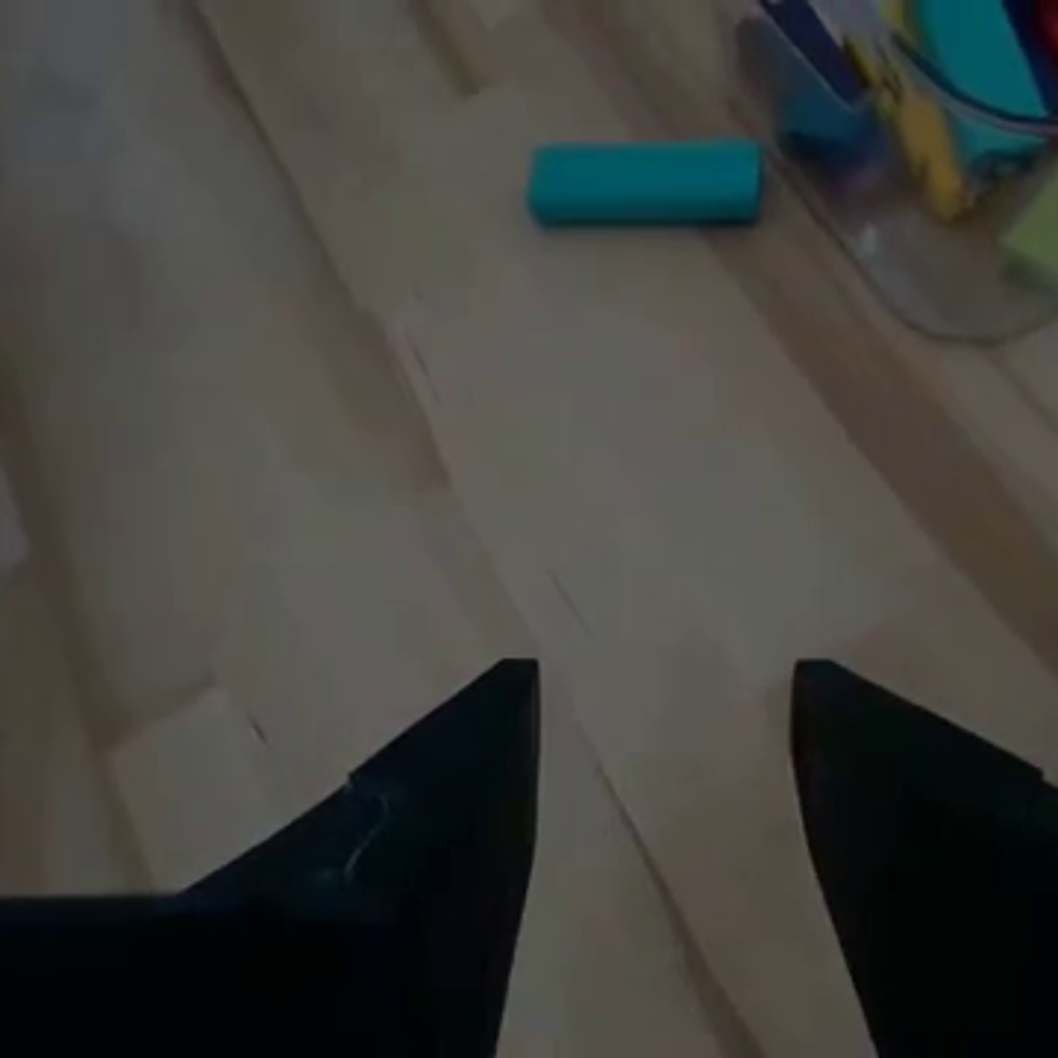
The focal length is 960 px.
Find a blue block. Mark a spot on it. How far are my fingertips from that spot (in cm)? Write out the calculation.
Where the fingertips would meet: pixel (678, 699), depth ~ 10.9 cm
Blue block: pixel (603, 180), depth ~ 31.3 cm
Forward = object depth - fingertip depth = 31.3 - 10.9 = 20.4 cm
Right of the fingertips ~ -0.5 cm
Down from the fingertips ~ -13.5 cm
Straight-line distance = sqrt(forward**2 + right**2 + down**2) = sqrt(20.4**2 + (-0.5)**2 + (-13.5)**2) = 24.5 cm
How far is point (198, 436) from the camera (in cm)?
32.6
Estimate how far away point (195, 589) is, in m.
0.308
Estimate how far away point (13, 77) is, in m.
0.404
